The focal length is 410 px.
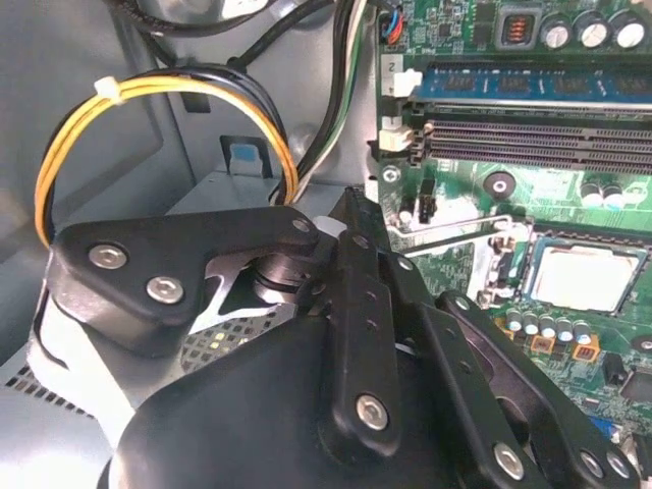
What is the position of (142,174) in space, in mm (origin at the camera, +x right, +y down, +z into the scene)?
(-89, -32, 196)

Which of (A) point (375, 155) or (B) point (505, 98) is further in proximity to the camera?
(A) point (375, 155)

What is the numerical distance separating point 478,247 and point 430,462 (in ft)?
0.396

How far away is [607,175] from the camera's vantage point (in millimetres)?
145

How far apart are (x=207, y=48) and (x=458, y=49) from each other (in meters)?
0.109

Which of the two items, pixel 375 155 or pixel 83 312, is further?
pixel 375 155

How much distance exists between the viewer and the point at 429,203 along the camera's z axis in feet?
0.544

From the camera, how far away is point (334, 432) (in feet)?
0.202

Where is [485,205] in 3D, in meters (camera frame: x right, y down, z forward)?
(0.067, -0.015, 0.169)

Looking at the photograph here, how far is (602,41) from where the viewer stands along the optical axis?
11.3cm

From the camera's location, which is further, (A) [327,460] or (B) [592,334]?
(B) [592,334]

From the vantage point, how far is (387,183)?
0.586ft

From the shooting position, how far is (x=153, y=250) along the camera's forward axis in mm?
80

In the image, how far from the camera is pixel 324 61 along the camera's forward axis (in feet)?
0.546

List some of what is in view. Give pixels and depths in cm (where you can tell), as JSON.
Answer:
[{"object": "open socket", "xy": [586, 245], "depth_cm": 16.0}, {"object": "cpu", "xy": [582, 276], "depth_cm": 16.5}, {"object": "yellow cable", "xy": [50, 164]}]

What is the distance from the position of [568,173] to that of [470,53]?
0.192 ft

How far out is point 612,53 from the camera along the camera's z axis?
11.8cm

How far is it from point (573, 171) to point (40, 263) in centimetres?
20.3
